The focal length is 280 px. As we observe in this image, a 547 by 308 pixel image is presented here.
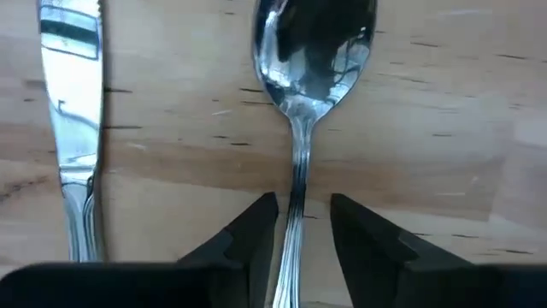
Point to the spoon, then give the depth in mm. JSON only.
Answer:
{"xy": [312, 51], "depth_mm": 98}

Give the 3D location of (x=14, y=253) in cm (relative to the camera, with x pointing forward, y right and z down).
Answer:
(11.0, -10.4, 3.9)

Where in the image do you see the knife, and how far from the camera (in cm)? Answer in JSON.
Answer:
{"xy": [73, 103], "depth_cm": 10.0}

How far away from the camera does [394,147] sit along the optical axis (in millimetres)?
112

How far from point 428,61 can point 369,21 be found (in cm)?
2.9

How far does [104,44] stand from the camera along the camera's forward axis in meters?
0.097

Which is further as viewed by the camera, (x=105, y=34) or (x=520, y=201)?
(x=520, y=201)

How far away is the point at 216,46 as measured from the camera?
0.100 m

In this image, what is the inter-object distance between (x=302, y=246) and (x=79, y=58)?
0.361 ft

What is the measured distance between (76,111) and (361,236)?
0.106 meters

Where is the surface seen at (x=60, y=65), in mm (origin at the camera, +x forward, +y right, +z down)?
(97, -76, -32)

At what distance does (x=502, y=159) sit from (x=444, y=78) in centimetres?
4.4

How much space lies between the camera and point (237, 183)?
110mm

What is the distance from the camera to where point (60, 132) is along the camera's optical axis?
3.97 inches

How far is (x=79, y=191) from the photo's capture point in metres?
0.105

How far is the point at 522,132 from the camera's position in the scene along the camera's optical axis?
11.4 centimetres

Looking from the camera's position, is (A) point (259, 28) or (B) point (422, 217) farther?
(B) point (422, 217)

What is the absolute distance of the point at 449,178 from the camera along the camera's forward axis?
116mm
